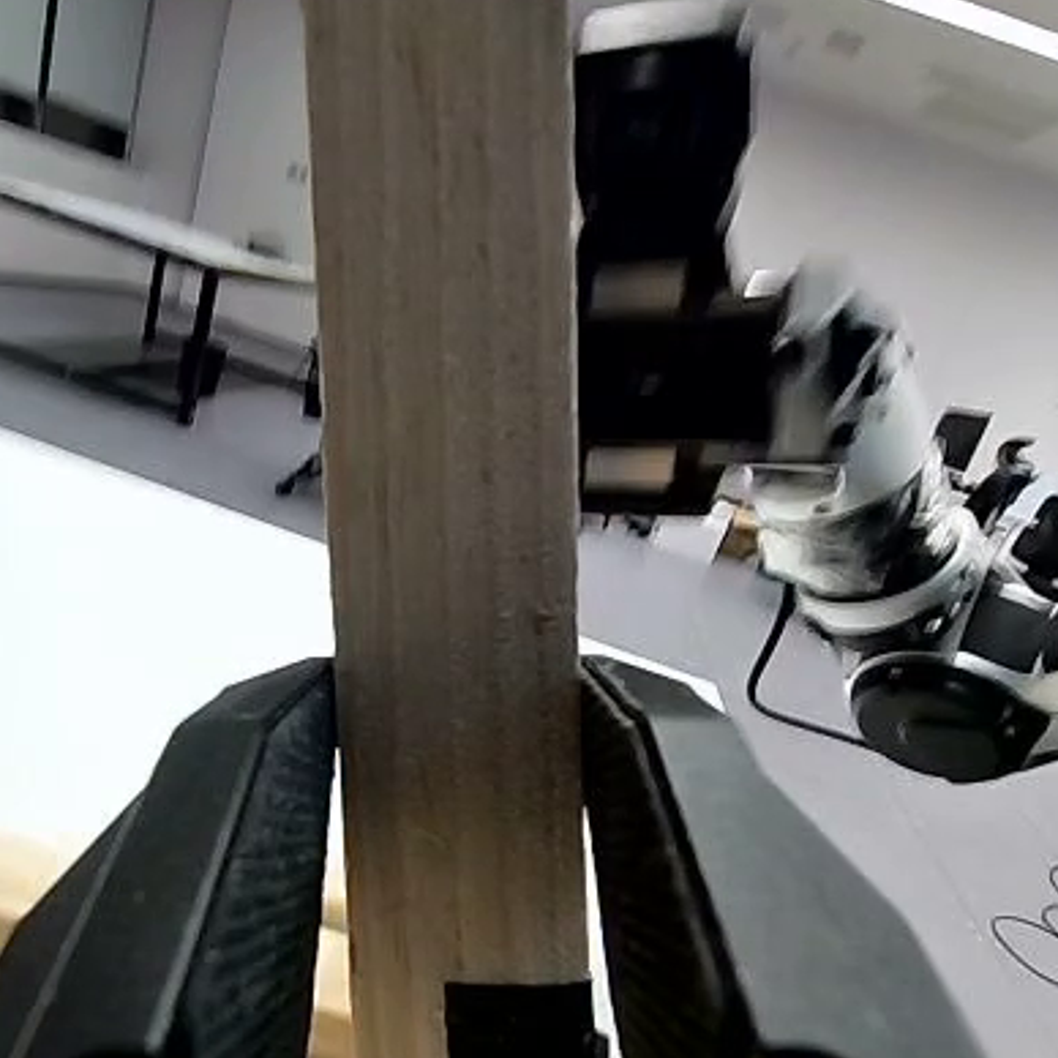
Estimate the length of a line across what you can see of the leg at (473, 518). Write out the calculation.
Actual size ≈ 2.6 cm
Edge pixels: (328, 523), (576, 515)
Size in pixels = √((576 - 328)² + (523 - 515)²) = 248 px
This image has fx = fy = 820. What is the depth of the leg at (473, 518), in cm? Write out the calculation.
Distance from the camera = focal length · actual size / size in pixels = 820 · 2.6 / 248 = 8.6 cm
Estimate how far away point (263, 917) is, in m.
0.068
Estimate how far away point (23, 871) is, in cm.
27.0
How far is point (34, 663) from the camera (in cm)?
41.6
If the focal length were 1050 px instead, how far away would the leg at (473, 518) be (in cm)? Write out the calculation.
Distance from the camera = focal length · actual size / size in pixels = 1050 · 2.6 / 248 = 11.0 cm
